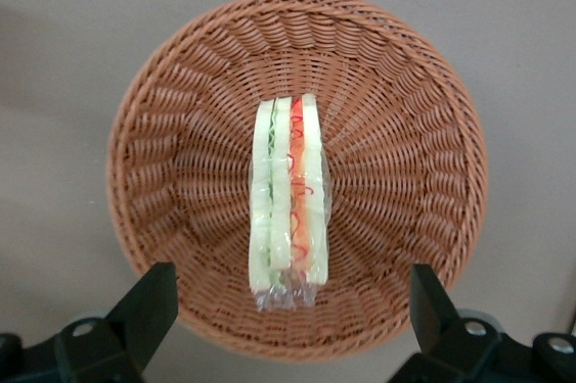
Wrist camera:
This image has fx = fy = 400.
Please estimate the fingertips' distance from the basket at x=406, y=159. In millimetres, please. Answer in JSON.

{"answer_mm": 201}

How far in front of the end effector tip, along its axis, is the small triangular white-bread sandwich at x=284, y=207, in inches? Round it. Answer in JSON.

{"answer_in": 4}

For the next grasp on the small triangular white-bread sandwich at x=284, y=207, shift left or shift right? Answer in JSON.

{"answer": "left"}

